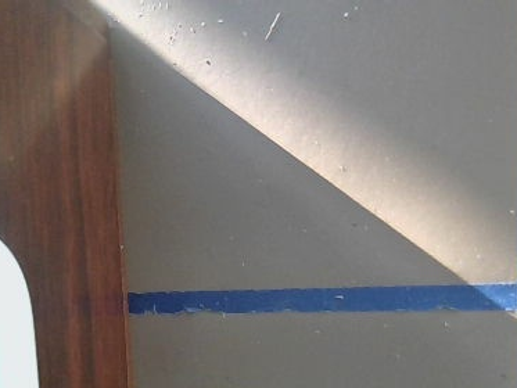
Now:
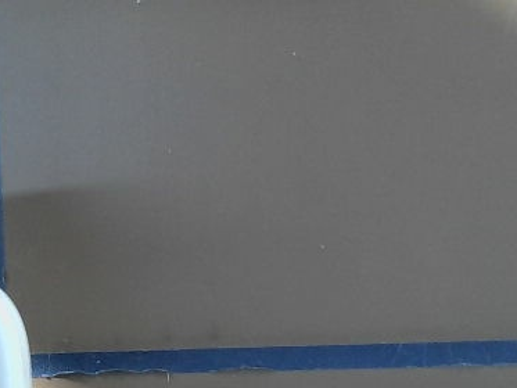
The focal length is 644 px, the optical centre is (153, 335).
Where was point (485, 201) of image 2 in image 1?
out of view
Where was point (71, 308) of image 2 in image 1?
out of view
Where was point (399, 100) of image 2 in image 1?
out of view
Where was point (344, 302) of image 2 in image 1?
out of view
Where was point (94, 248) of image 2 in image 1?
out of view
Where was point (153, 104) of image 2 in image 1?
out of view
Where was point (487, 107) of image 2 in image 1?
out of view
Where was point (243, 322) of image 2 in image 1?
out of view
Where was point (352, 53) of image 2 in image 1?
out of view
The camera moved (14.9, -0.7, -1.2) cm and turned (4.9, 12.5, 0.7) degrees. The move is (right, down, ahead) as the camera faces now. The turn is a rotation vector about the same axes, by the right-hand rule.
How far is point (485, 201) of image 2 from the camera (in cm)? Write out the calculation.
Match in image 1: out of view, so can't triangulate
Depth ~ 24.9 cm
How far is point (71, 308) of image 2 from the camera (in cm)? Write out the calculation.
Match in image 1: out of view, so can't triangulate
Depth ~ 26.6 cm
